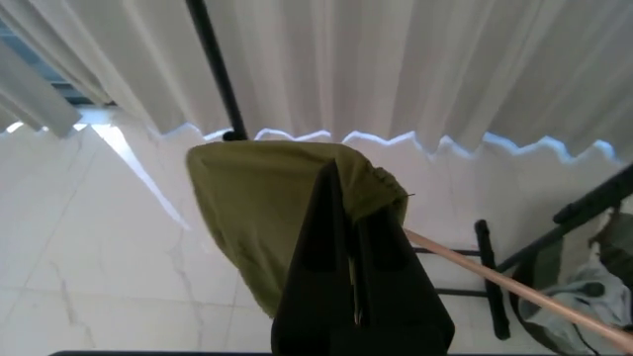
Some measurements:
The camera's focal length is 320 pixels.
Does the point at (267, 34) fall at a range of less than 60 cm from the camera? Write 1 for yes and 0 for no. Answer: 0
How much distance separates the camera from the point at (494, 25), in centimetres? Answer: 92.6 cm
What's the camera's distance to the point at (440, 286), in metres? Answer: 1.129 m
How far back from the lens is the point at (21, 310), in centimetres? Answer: 112.8 cm
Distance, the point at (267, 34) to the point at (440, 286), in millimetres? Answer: 1047 mm
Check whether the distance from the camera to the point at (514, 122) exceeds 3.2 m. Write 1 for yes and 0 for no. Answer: 0
